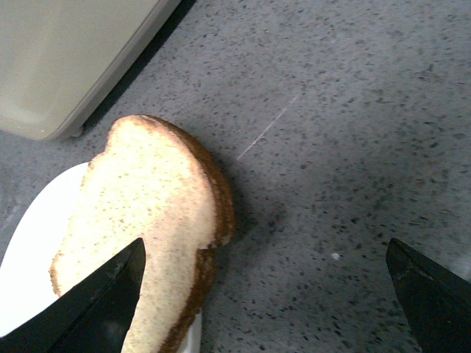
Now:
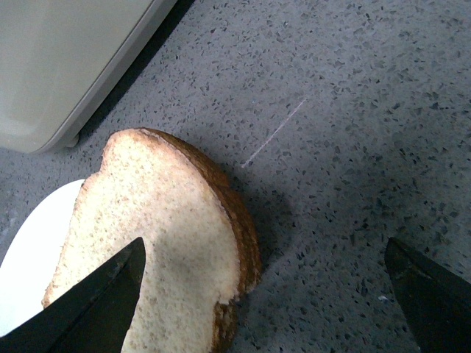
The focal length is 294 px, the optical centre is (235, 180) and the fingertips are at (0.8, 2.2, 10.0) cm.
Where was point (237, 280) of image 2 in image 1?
[214, 230]
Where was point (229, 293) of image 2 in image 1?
[207, 241]
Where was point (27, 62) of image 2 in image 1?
[38, 59]
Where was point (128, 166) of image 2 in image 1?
[129, 146]
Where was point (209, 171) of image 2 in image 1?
[196, 148]
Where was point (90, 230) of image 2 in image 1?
[95, 203]
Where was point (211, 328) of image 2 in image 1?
[193, 269]
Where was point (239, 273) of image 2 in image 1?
[216, 224]
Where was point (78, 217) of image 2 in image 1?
[84, 192]
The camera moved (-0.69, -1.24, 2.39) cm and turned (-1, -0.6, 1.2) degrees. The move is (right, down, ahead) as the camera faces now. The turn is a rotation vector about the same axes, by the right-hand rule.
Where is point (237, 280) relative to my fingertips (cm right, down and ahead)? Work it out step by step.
Same point in image 1: (214, 230)
Lens distortion: small
With the camera's turn undone = (214, 230) rotated by (1, 0.6, -1.2) degrees = (218, 225)
Parallax in y = 225 − 280 = -55 px
Pixels from centre = 225 − 180 = 45 px
Depth = (focal length × move down − pixels from centre × move ahead) / parallax = (294 × (-1.24) − 45 × 2.39) / (-55) = (-364.56 − 107.55) / (-55) = -472.11 / (-55) = 8.6 cm
Right of the camera = (x − centre x) × depth / focal length = (237 − 235) × 8.6 / 294 = 0.1 cm
Down from the camera = (y − centre y) × depth / focal length = (280 − 180) × 8.6 / 294 = 2.9 cm
Offset = (right, down, depth) − fingertips = (0.1, 2.9, 8.6) − (0.8, 2.2, 10.0) = (-0.7, 0.7, -1.4) cm
If I closed now, would that point be between the fingertips? yes
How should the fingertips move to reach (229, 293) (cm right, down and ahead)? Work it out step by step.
Same point in image 1: (207, 241)
Lens distortion: small
With the camera's turn undone = (207, 241) rotated by (1, 0.6, -1.2) degrees = (211, 236)
Parallax in y = 236 − 293 = -57 px
Pixels from centre = 236 − 180 = 56 px
Depth = (focal length × move down − pixels from centre × move ahead) / parallax = (294 × (-1.24) − 56 × 2.39) / (-57) = (-364.56 − 133.84) / (-57) = -498.4 / (-57) = 8.7 cm
Right of the camera = (x − centre x) × depth / focal length = (229 − 235) × 8.7 / 294 = -0.2 cm
Down from the camera = (y − centre y) × depth / focal length = (293 − 180) × 8.7 / 294 = 3.3 cm
Offset = (right, down, depth) − fingertips = (-0.2, 3.3, 8.7) − (0.8, 2.2, 10.0) = (-1.0, 1.1, -1.3) cm
If I closed now, would that point be between the fingertips? yes
